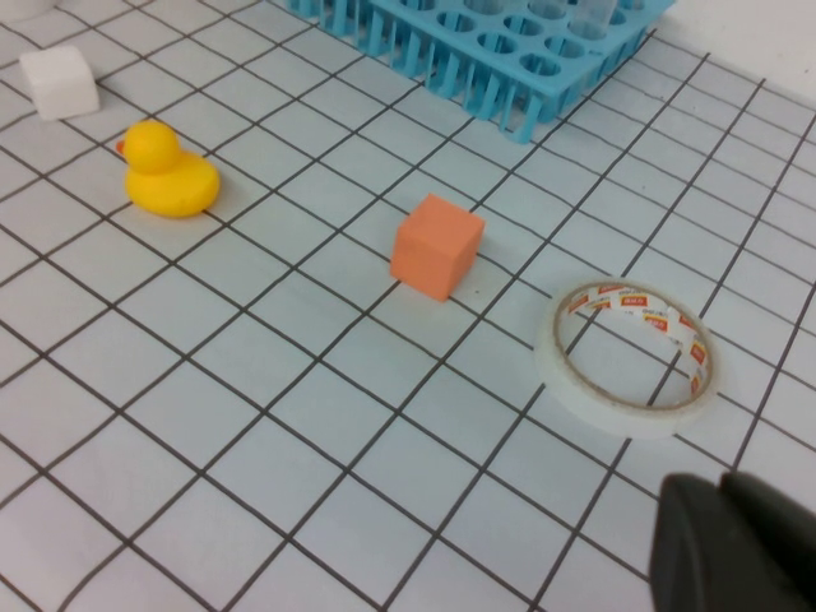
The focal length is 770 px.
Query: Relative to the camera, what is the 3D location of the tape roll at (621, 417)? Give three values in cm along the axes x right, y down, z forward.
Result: 10.9, 5.1, 37.9
